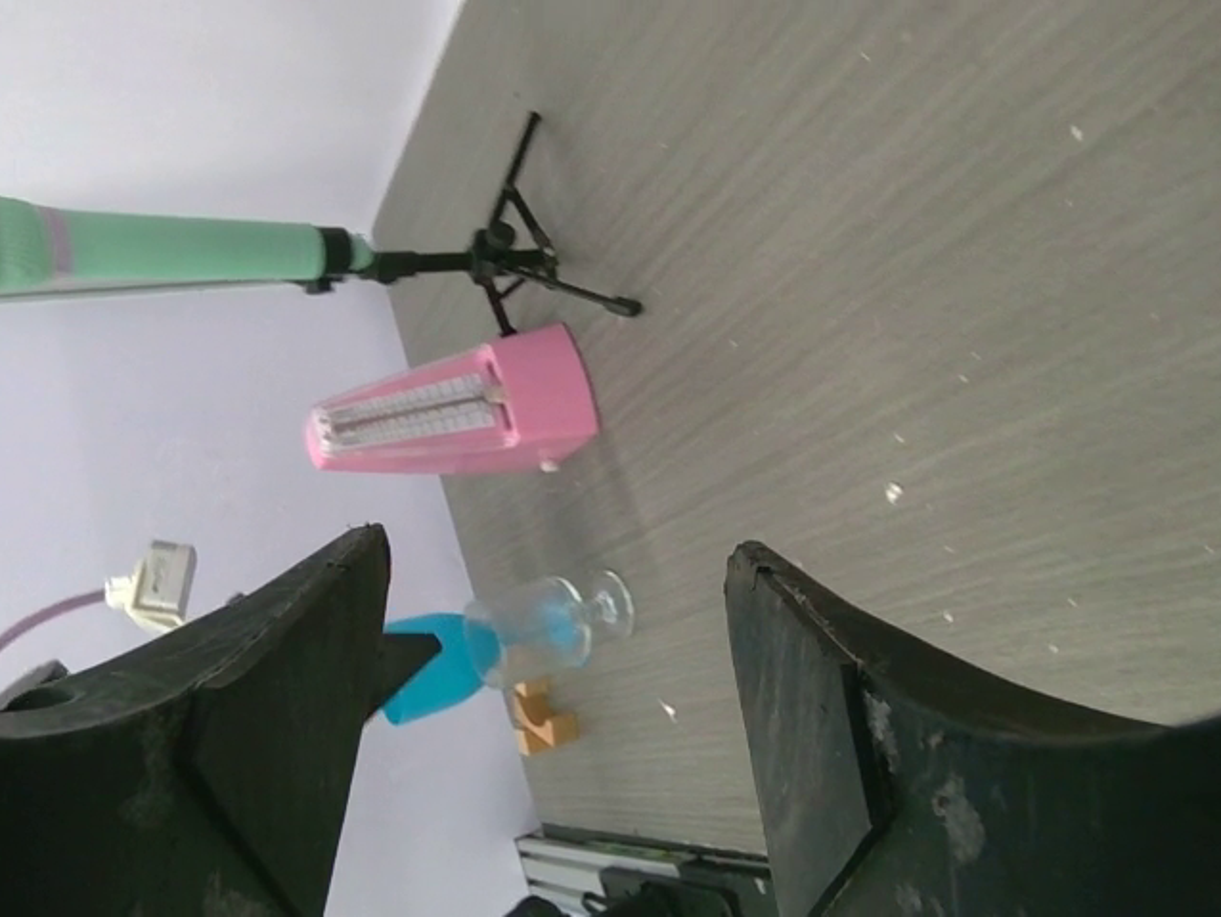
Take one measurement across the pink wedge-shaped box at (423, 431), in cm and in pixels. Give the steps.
Real size ≈ 20.6 cm
Endpoints: (314, 461), (589, 386)
Size in the image = √((589 - 314)² + (461 - 386)²) = 285 px
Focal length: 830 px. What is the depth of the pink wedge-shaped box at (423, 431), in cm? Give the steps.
Distance = focal length · real size / size in the image = 830 · 20.6 / 285 = 60.0 cm
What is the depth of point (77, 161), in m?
0.763
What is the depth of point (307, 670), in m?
0.107
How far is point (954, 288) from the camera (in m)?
0.356
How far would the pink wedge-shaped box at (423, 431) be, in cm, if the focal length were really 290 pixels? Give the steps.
Distance = focal length · real size / size in the image = 290 · 20.6 / 285 = 21.0 cm
